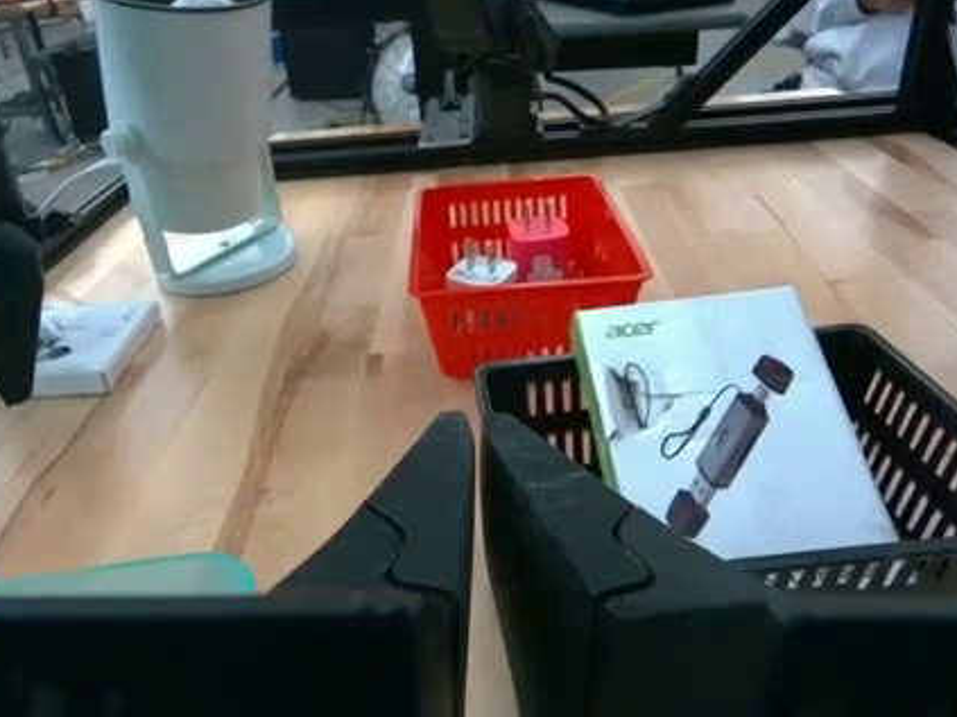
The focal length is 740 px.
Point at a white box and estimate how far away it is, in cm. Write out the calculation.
Location: (731, 455)
Opposite edges: (606, 444), (843, 412)
Apparent size = sqrt((843 - 606)^2 + (444 - 412)^2) = 239 px
True size ≈ 8.1 cm
Depth = focal length * true size / apparent size = 740 * 8.1 / 239 = 25.1 cm
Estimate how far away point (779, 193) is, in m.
0.545
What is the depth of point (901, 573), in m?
0.206
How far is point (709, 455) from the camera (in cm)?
24.1
